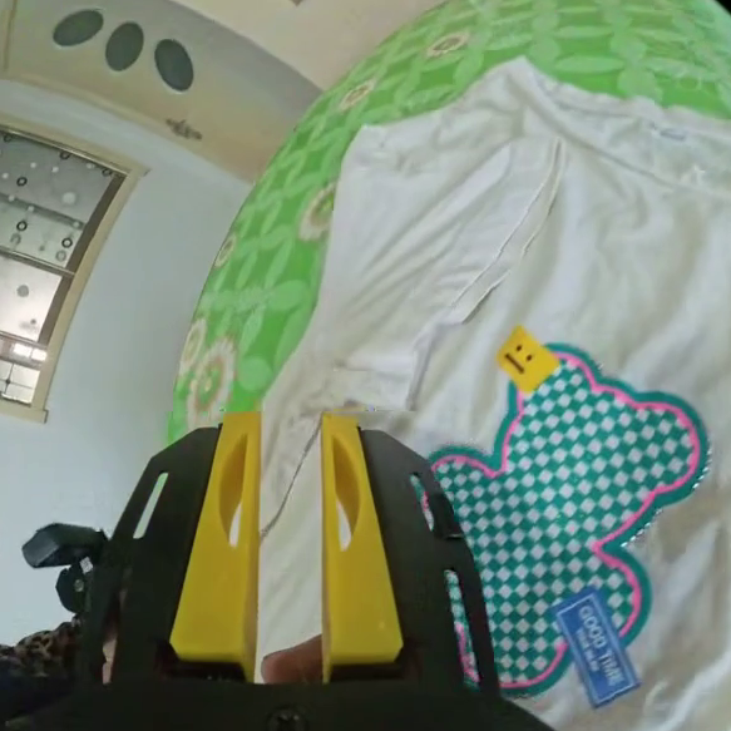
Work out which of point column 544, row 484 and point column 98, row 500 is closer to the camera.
point column 544, row 484
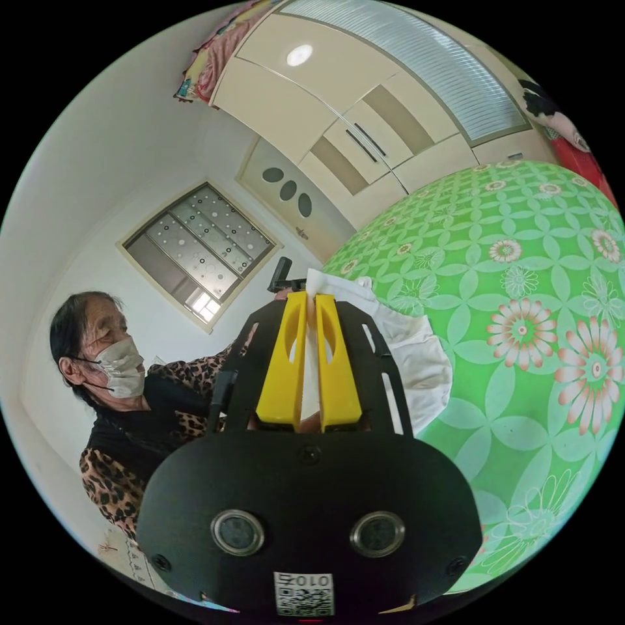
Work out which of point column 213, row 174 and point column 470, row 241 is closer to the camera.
point column 470, row 241
